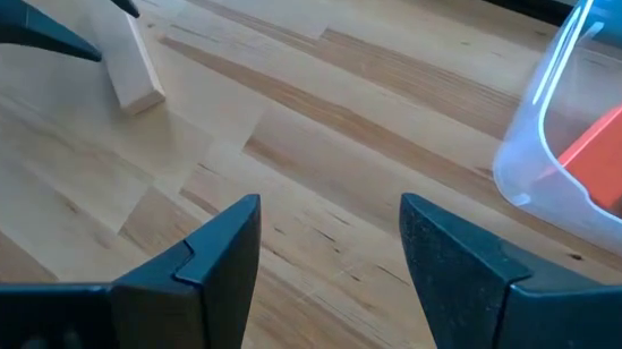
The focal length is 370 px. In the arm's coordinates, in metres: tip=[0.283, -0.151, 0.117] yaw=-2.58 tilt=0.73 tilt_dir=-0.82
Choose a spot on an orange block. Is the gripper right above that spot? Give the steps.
Orange block: at (607, 158)
Going straight down, the gripper lands at: (351, 248)
Offset right in the picture ≈ 0.138 m
Offset up in the picture ≈ 0.042 m
Picture right, in the arm's axes = (cos(yaw), sin(yaw)) = (cos(-2.58), sin(-2.58)) = (-0.846, -0.533)
Picture up, in the arm's axes = (-sin(yaw), cos(yaw)) = (0.533, -0.846)
Move = offset right × picture right + offset up × picture up = 0.138 × (-0.846, -0.533) + 0.042 × (0.533, -0.846) = (-0.094, -0.109) m
Goal = tip + move = (0.283, -0.151) + (-0.094, -0.109) = (0.189, -0.260) m
Distance to move = √((-0.094)² + (-0.109)²) = 0.144 m
Lined up (within 0.02 m)? 0.144 ≥ 0.02, so no
